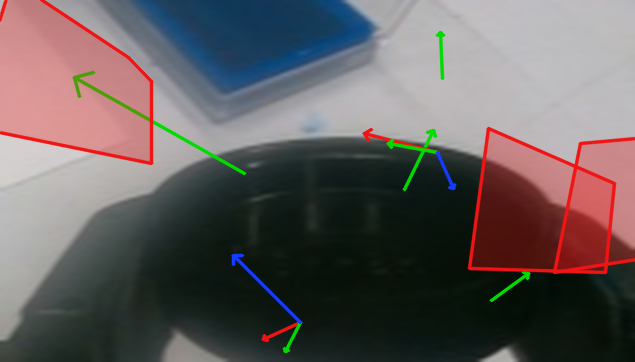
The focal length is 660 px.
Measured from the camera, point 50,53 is 24.3 cm away.
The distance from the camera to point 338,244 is 9.3 cm.
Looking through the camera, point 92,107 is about 23.1 cm away.
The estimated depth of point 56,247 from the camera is 18.9 cm.
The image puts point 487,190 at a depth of 9.3 cm.
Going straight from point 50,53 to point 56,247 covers 8.9 cm.
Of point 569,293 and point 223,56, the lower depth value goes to point 569,293.
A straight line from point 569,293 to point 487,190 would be 1.8 cm long.
